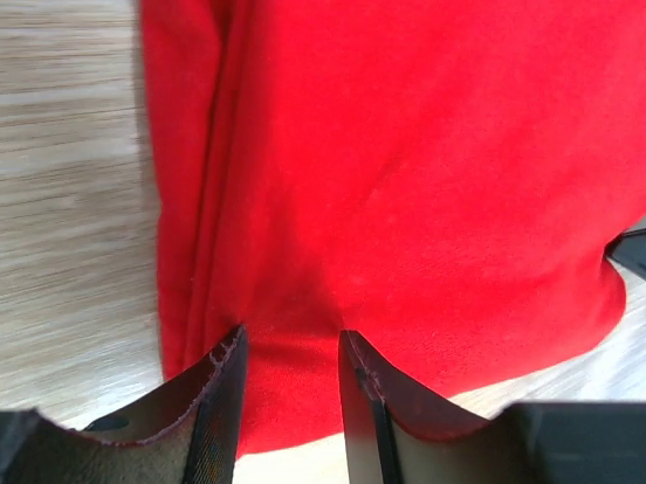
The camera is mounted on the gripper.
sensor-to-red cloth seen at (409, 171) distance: 15.0 cm
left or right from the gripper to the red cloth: right
